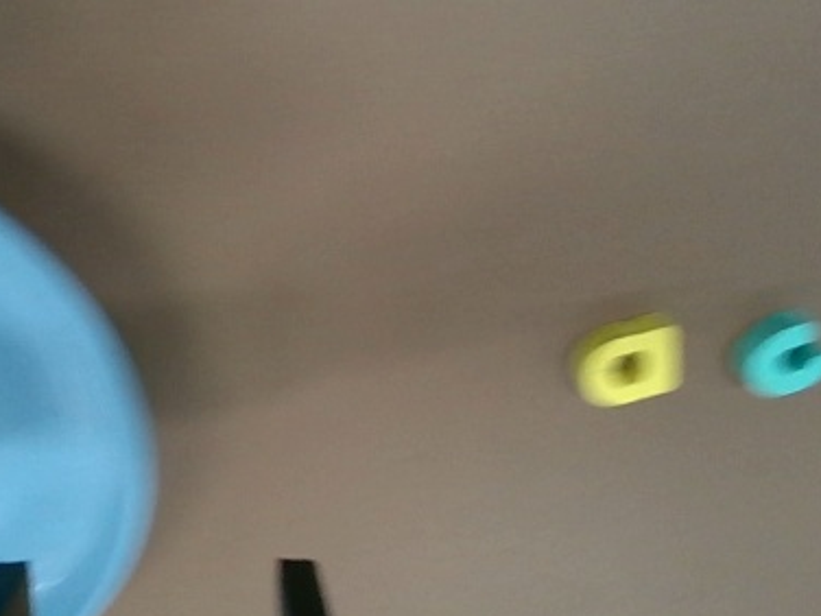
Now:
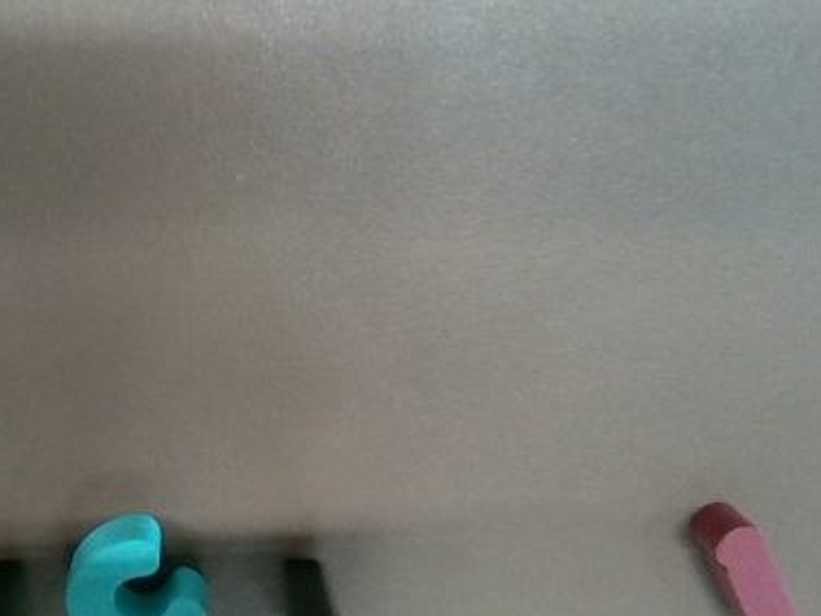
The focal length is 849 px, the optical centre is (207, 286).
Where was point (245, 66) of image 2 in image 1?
out of view
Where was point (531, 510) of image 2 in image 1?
out of view
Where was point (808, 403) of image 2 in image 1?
out of view
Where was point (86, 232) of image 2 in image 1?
[785, 142]
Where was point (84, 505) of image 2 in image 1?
[747, 307]
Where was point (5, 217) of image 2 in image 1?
[738, 139]
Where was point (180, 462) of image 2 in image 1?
[812, 273]
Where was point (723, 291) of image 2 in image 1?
out of view
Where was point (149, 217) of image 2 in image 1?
out of view
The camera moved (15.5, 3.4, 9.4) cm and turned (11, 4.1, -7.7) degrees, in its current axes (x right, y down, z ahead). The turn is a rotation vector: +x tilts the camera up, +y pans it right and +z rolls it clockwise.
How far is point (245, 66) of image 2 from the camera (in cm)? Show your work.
Match in image 1: out of view, so can't triangulate
Estimated depth ≈ 13.0 cm
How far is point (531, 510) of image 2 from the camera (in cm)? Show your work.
Match in image 1: out of view, so can't triangulate
Estimated depth ≈ 15.7 cm
